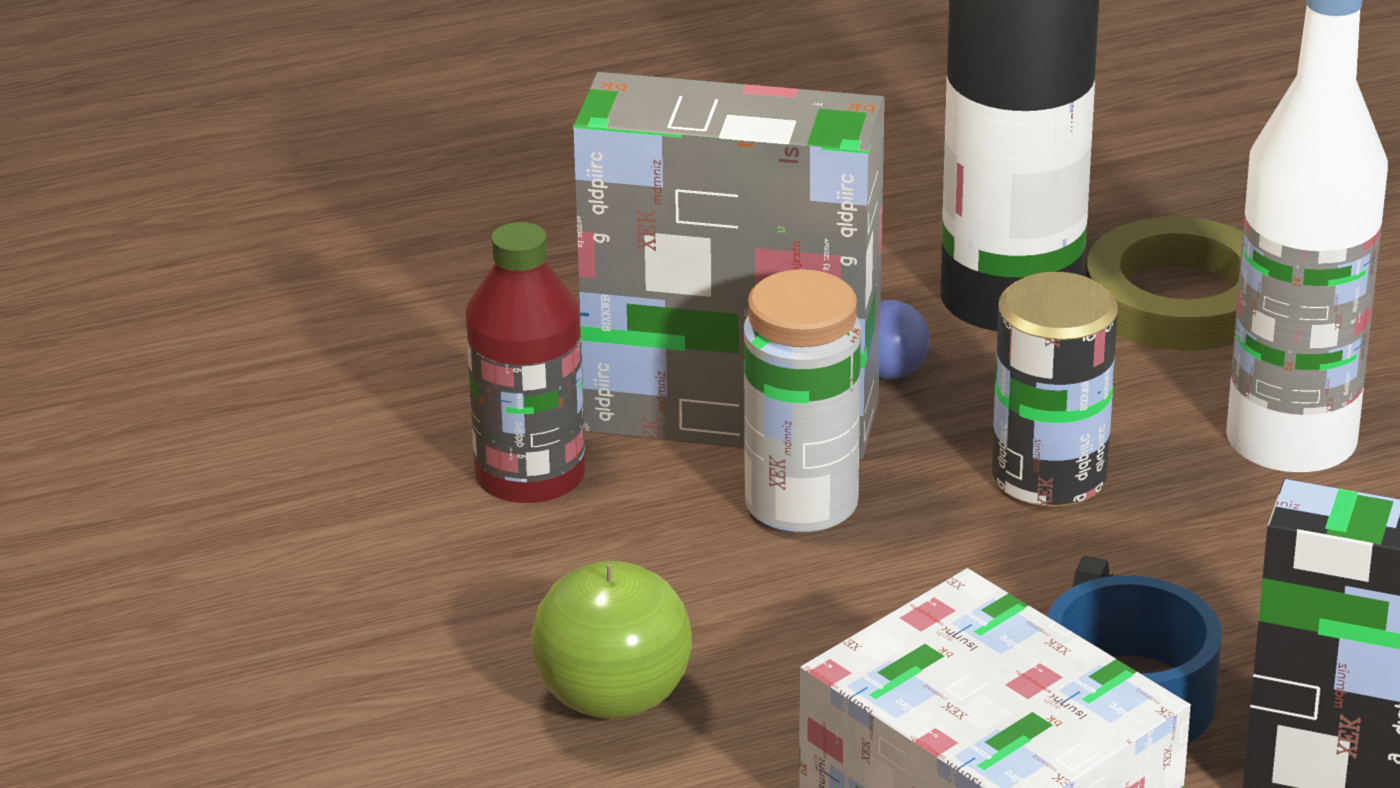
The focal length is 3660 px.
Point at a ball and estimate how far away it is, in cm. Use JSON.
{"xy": [901, 340], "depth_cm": 215.8}
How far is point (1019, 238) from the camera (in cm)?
219.1
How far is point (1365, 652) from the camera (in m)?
1.786
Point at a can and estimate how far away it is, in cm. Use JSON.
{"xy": [1053, 389], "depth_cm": 202.9}
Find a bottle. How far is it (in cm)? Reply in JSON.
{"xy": [525, 373], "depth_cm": 203.8}
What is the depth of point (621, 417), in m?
2.136
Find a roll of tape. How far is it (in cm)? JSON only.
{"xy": [1170, 249], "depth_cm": 228.3}
